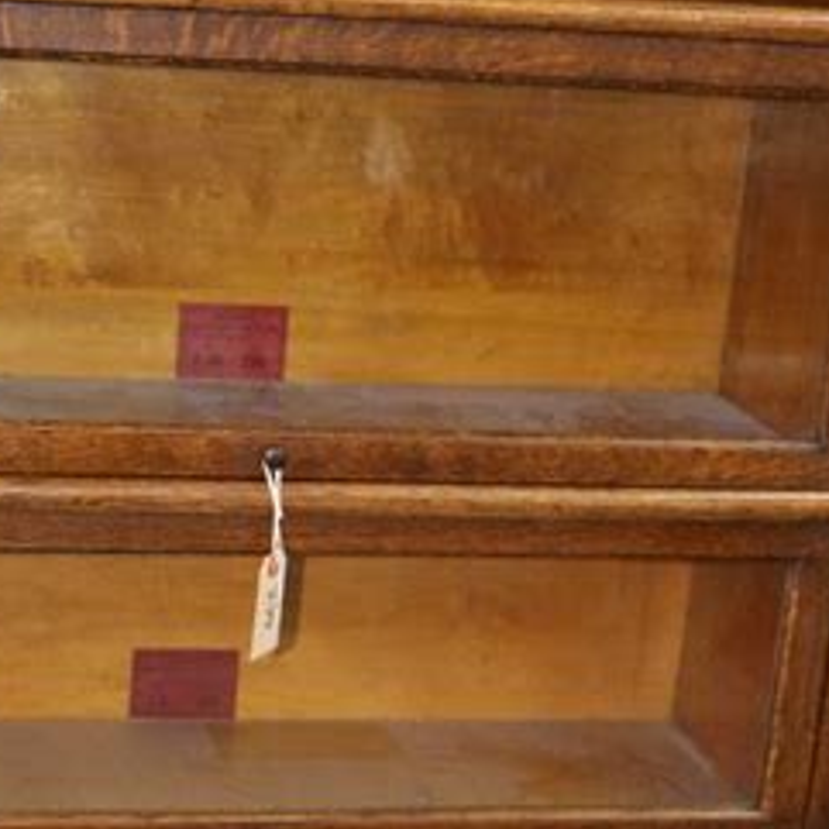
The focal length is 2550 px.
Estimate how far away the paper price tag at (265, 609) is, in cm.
175.1
